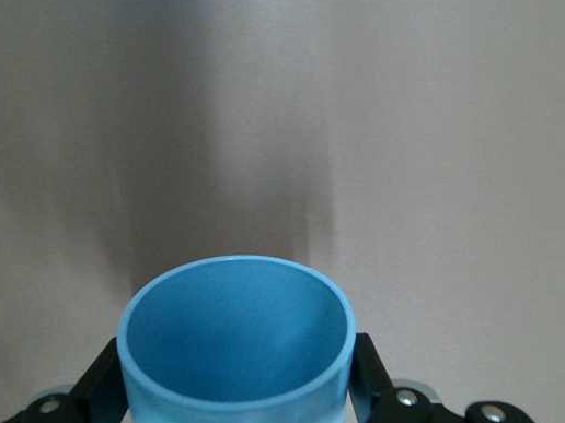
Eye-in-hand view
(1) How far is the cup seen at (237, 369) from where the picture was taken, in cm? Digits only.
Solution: 18.3
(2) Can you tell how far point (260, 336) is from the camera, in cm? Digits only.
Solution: 18.0
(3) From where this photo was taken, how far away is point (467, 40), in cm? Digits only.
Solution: 19.3
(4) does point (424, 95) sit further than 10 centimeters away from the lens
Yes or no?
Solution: Yes
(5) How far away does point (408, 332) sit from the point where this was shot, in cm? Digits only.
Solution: 20.4
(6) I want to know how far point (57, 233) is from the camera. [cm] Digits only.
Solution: 18.0
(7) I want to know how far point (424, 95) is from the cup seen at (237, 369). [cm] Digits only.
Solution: 14.8
